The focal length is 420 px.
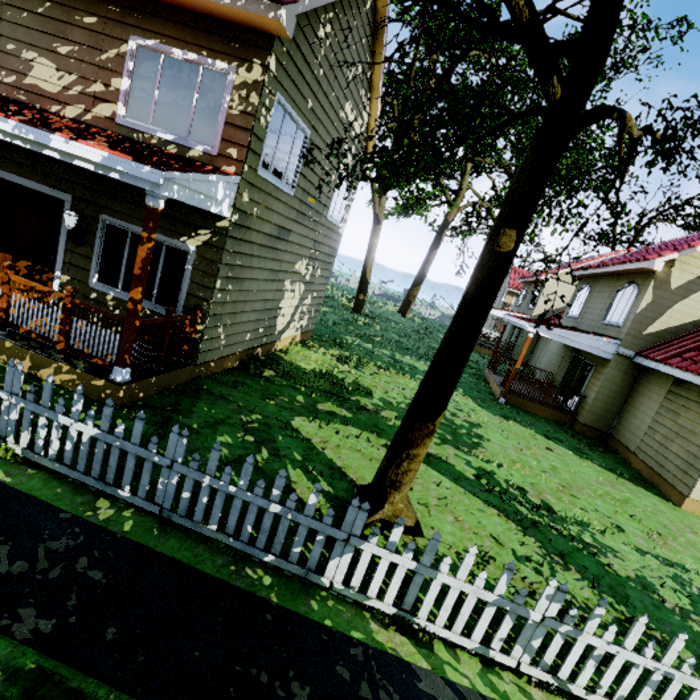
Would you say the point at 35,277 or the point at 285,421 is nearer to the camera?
the point at 285,421

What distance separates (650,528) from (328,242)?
37.6 ft

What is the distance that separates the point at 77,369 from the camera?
646 centimetres

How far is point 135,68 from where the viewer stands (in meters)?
7.77

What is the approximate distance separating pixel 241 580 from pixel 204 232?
19.7ft

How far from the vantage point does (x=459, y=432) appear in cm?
1078

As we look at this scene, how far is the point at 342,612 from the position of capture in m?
4.09

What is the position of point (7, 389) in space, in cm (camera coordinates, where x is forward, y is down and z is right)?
(473, 45, -377)

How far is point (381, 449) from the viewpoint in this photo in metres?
8.02

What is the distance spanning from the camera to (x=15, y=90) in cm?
824

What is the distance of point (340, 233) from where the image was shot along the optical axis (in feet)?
49.3

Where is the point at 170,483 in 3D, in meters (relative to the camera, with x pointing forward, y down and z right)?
(4.49, 1.44, -1.92)

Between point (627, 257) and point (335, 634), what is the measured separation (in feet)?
61.4

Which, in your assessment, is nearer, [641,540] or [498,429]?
[641,540]

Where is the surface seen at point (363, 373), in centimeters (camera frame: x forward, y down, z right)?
(1342, 79, 41)

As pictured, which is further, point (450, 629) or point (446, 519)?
point (446, 519)

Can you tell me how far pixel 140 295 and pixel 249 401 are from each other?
284cm

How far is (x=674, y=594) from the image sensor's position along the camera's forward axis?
20.3 feet

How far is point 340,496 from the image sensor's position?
599 centimetres

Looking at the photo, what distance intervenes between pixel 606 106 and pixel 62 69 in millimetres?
8948

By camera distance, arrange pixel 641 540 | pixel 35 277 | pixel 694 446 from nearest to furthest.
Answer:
1. pixel 641 540
2. pixel 35 277
3. pixel 694 446

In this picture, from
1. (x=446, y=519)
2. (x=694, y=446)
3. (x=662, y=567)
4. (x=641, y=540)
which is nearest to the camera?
(x=446, y=519)

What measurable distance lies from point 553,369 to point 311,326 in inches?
494
